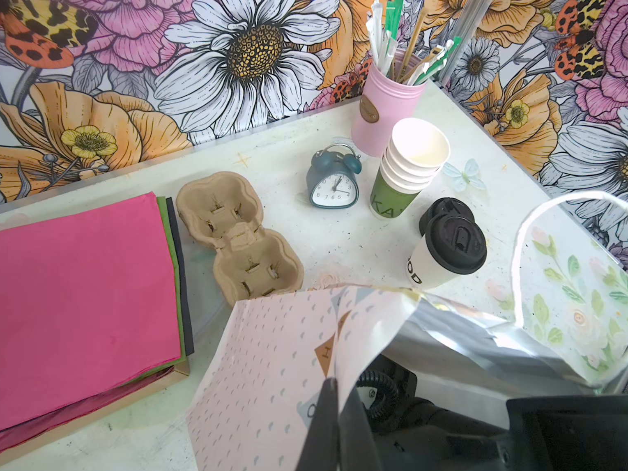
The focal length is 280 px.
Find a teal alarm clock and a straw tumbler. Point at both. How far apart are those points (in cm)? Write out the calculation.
Teal alarm clock: pixel (331, 183), depth ~ 45.0 cm
Straw tumbler: pixel (389, 99), depth ~ 48.2 cm
Difference in the image plane ~ 17.3 cm
Depth difference = 48.2 - 45.0 = 3.2 cm
Straight-line distance = sqrt(difference in the image plane**2 + depth difference**2) = sqrt(17.3**2 + 3.2**2) = 17.6 cm
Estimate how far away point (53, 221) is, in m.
0.331
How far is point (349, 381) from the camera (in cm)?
8.6
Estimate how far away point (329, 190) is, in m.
0.456
